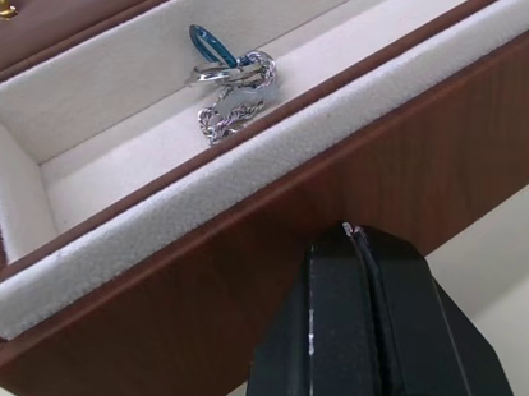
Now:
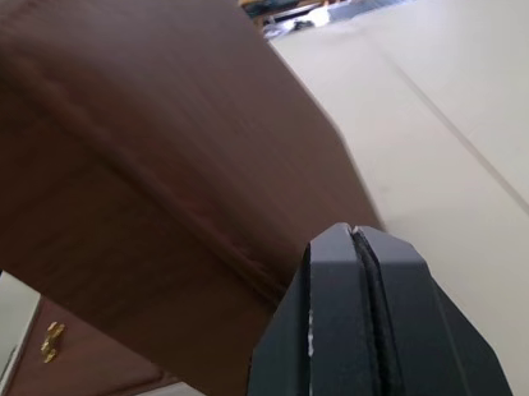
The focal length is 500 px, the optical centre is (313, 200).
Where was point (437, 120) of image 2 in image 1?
out of view
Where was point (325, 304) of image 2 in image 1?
on the gripper
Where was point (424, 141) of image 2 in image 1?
out of view
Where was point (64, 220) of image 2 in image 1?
moved
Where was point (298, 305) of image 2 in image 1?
on the gripper
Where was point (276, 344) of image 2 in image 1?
on the gripper
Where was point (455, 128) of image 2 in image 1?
out of view
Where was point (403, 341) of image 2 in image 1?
on the gripper
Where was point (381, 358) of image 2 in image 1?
on the gripper
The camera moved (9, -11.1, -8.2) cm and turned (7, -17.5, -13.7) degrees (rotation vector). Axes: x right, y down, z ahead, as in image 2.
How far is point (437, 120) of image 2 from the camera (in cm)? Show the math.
Same point in image 1: out of view, so can't triangulate
Estimated depth ~ 42.1 cm
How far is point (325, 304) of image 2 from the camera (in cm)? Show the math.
Same point in image 1: it moves with the camera, so can't triangulate
Estimated depth ~ 6.7 cm
